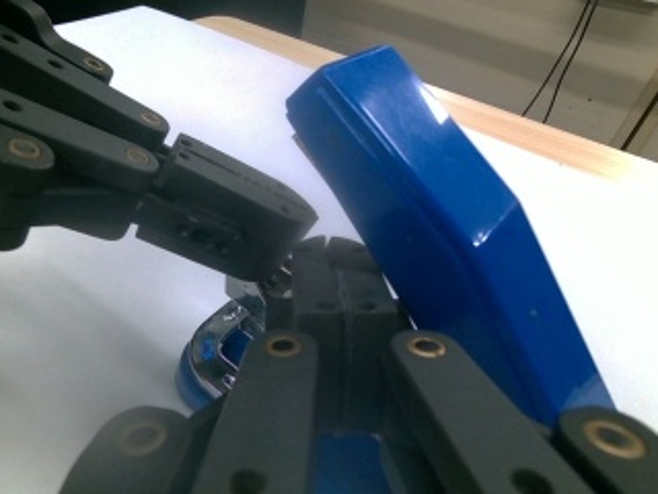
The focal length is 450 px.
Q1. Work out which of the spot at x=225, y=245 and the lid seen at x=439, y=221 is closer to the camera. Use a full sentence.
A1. Measured from the camera, the closer of the spot at x=225, y=245 and the lid seen at x=439, y=221 is the lid seen at x=439, y=221.

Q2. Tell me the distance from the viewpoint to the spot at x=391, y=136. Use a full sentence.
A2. From the viewpoint of this photo, the spot at x=391, y=136 is 77mm away.

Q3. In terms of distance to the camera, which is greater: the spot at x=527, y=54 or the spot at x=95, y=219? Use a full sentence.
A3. Measured from the camera, the farther of the spot at x=527, y=54 and the spot at x=95, y=219 is the spot at x=527, y=54.

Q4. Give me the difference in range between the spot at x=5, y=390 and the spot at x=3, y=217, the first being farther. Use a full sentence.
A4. Depth-wise, the spot at x=5, y=390 exceeds the spot at x=3, y=217 by 55mm.

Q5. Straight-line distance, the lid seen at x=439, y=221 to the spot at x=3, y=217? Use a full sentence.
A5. Going straight from the lid seen at x=439, y=221 to the spot at x=3, y=217 covers 74mm.

